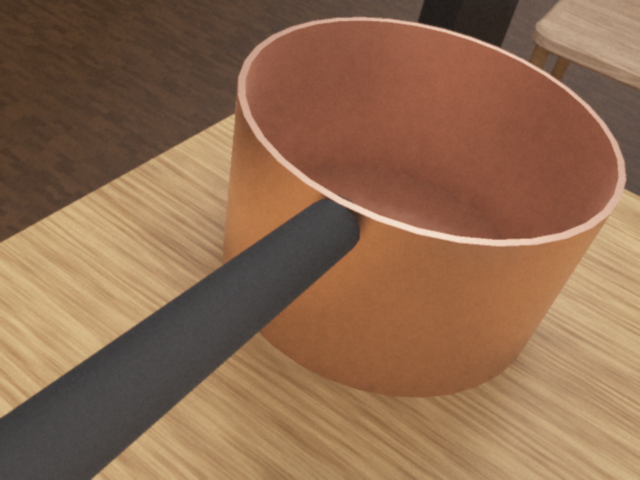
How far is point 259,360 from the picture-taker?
31.3cm

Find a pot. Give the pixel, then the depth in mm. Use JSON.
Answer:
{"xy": [396, 283], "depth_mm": 264}

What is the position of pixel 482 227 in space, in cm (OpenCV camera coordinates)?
(9.2, -0.7, 40.5)

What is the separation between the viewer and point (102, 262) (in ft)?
1.108

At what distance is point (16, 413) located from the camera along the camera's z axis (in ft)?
0.472

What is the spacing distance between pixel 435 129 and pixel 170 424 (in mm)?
222

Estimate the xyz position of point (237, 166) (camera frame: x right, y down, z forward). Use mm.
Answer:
(-35, -31, 299)

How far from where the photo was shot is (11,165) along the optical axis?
1.398 metres

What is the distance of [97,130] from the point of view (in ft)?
5.022

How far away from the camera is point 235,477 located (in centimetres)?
27.0

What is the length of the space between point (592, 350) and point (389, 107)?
168 mm

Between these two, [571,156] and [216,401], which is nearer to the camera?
[216,401]

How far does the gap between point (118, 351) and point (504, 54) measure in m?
0.274

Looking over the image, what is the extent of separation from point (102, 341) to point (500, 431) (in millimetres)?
175

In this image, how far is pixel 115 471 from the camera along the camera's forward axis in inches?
10.37

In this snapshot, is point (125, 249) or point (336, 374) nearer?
point (336, 374)

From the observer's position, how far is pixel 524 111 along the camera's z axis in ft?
1.217

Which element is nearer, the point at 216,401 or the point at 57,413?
the point at 57,413
